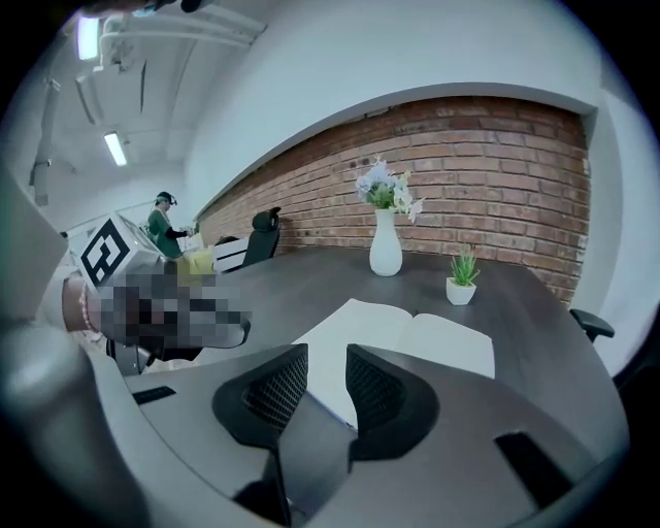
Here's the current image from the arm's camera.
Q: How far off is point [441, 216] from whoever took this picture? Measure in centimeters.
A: approx. 56.0 cm
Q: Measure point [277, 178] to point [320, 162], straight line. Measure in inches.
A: approx. 16.4 in
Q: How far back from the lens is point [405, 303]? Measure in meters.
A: approx. 0.327 m
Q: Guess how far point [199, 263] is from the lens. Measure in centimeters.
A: approx. 134.6 cm
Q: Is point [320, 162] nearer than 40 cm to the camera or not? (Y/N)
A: N
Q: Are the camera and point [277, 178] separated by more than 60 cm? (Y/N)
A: Y
